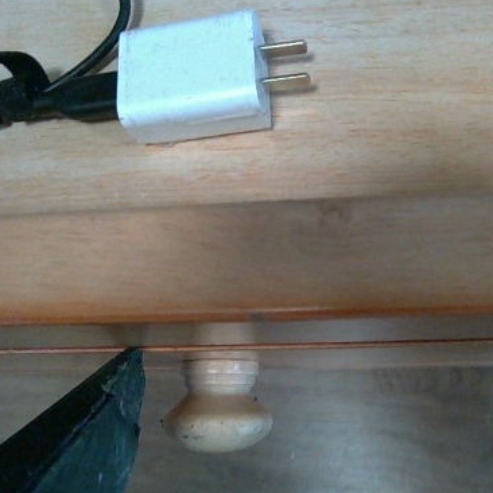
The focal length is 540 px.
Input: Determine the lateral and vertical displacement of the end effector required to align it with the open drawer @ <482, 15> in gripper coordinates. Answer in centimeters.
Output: 4.8 cm right and 4.5 cm up
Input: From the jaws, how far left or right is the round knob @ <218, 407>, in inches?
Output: 1.0 in left
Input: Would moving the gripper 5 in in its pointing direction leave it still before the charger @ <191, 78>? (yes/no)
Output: no
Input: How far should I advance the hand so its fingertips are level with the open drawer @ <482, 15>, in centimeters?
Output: 10.9 cm
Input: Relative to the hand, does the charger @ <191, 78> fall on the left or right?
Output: left
